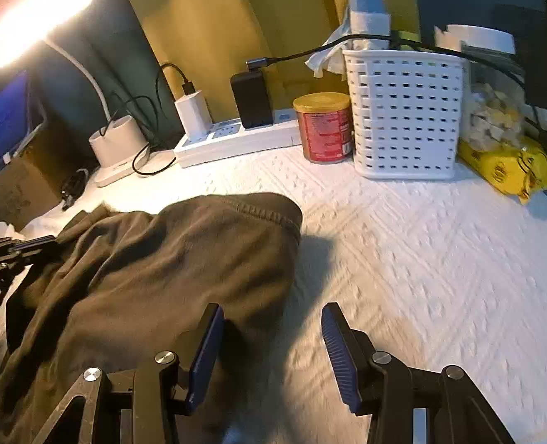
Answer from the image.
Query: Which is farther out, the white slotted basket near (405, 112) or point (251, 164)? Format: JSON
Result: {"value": "point (251, 164)"}
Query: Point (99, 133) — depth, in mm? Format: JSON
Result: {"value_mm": 341}
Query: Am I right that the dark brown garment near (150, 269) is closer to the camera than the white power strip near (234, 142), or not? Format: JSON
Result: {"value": true}
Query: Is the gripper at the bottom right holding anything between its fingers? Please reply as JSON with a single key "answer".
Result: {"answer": "no"}
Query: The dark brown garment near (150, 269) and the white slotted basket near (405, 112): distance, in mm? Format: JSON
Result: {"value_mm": 212}
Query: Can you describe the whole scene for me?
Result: A dark brown piece of fabric or clothing lies draped over a pale tabletop, with black gripper fingers reaching in from the bottom of the view. Along the back are a white power strip with plugs in it, a red tin, a white slotted basket, a clear container and something in yellow packaging. A bright lamp shines from the upper left.
